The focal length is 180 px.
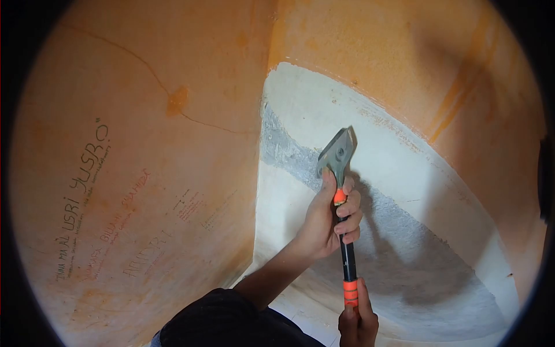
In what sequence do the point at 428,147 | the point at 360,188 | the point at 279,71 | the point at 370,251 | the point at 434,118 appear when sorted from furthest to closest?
the point at 370,251 > the point at 360,188 > the point at 279,71 > the point at 428,147 > the point at 434,118

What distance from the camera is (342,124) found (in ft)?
0.746

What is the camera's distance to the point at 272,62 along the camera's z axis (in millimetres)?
219

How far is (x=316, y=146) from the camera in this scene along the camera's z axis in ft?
0.931

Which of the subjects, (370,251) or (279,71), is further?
(370,251)

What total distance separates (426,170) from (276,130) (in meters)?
0.257

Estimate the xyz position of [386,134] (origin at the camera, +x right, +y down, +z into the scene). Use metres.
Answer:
(0.135, -0.057, 0.192)

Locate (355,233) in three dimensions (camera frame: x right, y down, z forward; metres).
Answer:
(0.103, 0.075, 0.222)

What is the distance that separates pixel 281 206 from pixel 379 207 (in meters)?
0.308

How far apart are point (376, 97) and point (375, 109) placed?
0.056 feet

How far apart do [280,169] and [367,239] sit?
26.2 cm

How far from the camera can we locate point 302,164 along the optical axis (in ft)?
1.112

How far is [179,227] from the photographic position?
287 millimetres

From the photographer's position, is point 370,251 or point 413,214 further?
point 370,251

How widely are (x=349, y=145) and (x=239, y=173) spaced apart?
240mm

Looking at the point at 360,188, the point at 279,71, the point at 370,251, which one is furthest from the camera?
the point at 370,251

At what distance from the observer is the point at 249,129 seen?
301 millimetres

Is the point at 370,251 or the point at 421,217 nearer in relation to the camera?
the point at 421,217

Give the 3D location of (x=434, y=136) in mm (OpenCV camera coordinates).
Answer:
(182, -50, 147)

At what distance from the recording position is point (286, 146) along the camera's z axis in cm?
33.3

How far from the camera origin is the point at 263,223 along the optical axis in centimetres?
71.4

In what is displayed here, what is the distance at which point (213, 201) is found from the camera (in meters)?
0.357

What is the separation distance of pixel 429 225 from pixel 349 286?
17.8 cm
